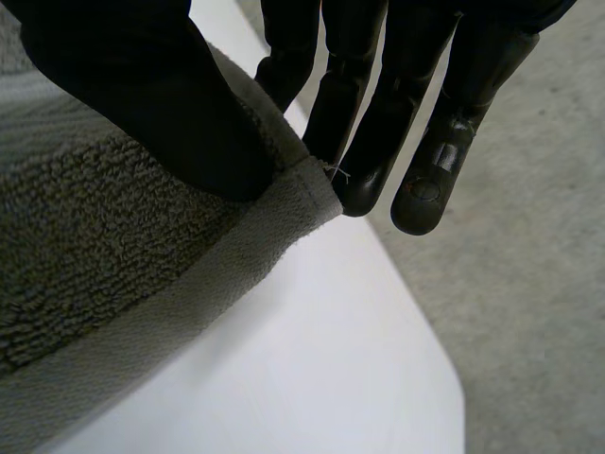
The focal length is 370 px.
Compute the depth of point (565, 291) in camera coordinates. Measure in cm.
48.9 cm
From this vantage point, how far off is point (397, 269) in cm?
57.5 cm
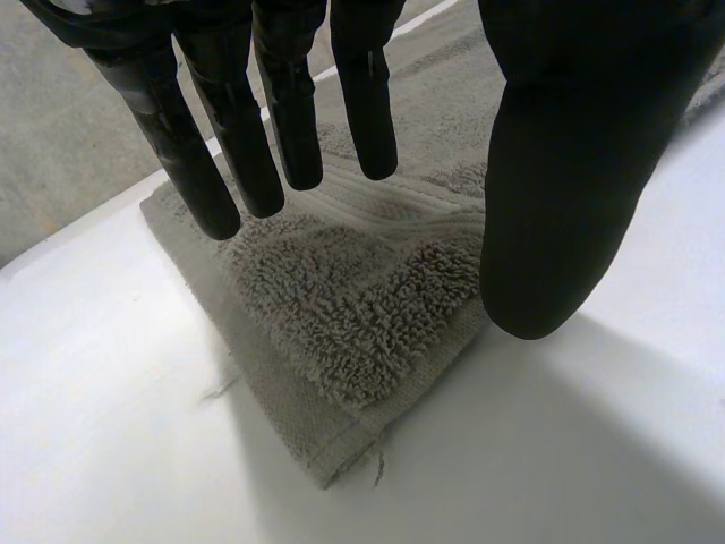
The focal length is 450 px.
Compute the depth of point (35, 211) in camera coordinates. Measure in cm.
59.5 cm
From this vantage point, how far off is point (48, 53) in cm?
54.4 cm
